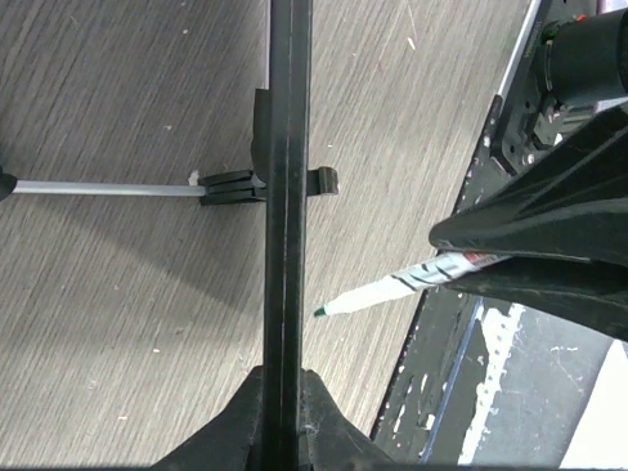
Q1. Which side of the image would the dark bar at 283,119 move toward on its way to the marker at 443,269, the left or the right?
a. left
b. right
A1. b.

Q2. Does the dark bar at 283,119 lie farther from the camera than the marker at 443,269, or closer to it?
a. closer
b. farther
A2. a.

